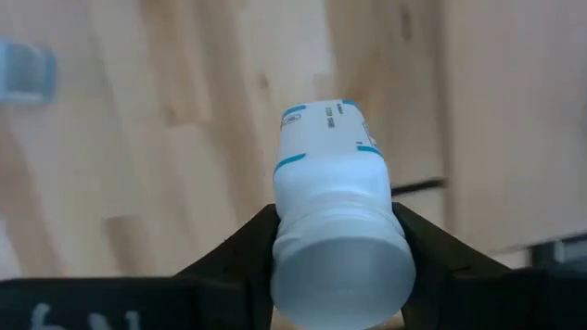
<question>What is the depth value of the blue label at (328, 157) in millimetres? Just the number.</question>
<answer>90</answer>
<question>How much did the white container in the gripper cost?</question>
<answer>I can't tell its price from the photo.</answer>
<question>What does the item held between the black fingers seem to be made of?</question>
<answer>It seems to be made of plastic.</answer>
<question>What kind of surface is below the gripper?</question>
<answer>It is a light wooden surface with a visible grain, like a tabletop.</answer>
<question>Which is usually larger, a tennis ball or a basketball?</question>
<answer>A basketball is usually larger than a tennis ball.</answer>
